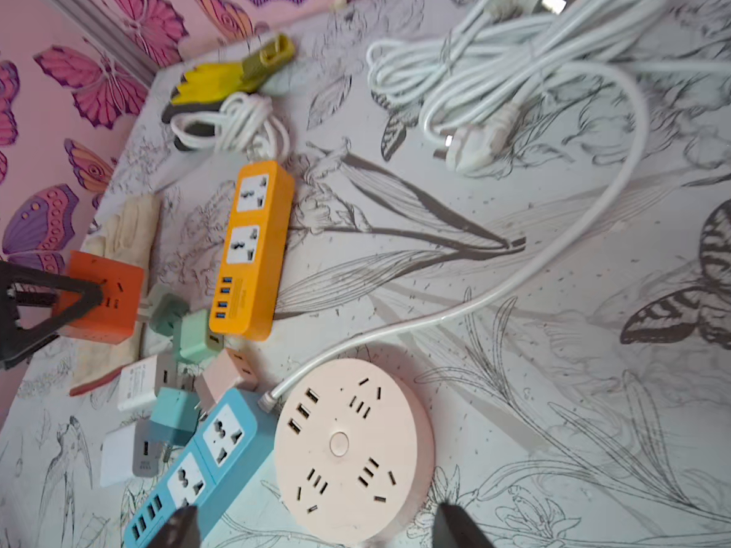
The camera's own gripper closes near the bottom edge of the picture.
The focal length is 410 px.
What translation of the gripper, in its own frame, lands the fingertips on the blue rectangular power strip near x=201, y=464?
3.7 inches left / 6.8 inches down / 7.0 inches forward
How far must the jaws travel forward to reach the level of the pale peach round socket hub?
5.3 inches
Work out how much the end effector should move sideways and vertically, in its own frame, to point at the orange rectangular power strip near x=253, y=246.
2.3 inches left / 1.7 inches down
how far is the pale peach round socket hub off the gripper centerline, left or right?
0.9 inches right
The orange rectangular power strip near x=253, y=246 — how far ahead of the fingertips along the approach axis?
11.6 inches
